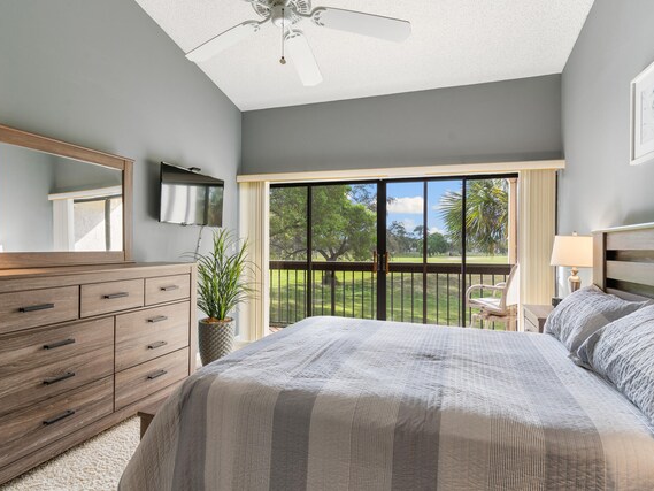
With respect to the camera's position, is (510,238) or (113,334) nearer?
(113,334)

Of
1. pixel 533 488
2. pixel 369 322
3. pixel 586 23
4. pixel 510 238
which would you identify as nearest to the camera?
pixel 533 488

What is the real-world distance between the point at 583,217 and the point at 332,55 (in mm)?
2550

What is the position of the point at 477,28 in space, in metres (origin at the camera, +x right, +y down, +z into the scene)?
(1.21, -1.74, 2.87)

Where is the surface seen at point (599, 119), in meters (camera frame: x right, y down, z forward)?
(1.96, -0.91, 2.54)

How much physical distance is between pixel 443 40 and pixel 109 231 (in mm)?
3080

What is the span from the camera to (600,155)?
2.53 m

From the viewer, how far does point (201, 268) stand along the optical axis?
356 cm

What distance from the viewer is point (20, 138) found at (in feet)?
7.37

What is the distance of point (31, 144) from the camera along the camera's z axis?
2310 mm

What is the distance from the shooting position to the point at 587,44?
8.99 ft

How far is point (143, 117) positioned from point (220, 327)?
1.96m

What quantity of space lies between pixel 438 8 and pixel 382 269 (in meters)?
2.47

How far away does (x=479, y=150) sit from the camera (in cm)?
359

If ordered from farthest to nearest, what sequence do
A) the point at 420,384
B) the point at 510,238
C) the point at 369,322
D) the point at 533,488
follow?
the point at 510,238
the point at 369,322
the point at 420,384
the point at 533,488

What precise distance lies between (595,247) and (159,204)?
342 centimetres

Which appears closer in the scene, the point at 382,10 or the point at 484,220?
the point at 382,10

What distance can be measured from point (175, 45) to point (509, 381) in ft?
12.4

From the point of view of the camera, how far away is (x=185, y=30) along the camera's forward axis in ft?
10.6

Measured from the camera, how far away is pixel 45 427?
1.93 meters

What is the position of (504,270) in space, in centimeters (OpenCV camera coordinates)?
(206, 29, 416)

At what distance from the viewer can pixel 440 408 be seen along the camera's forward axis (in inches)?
42.0

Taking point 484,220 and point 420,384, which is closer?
point 420,384
